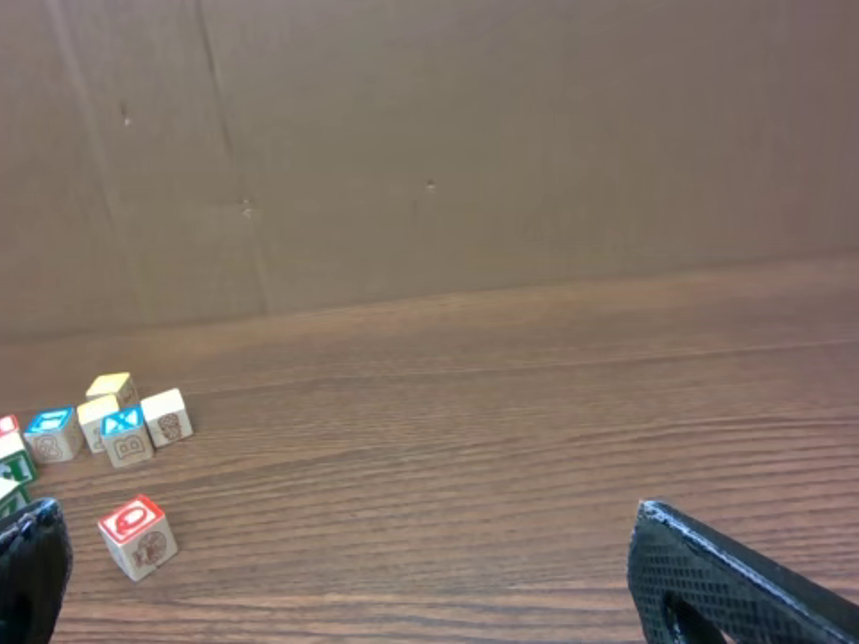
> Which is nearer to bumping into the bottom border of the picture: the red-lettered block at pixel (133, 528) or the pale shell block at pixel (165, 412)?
the red-lettered block
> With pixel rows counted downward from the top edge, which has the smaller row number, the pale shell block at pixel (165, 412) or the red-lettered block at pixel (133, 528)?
the pale shell block
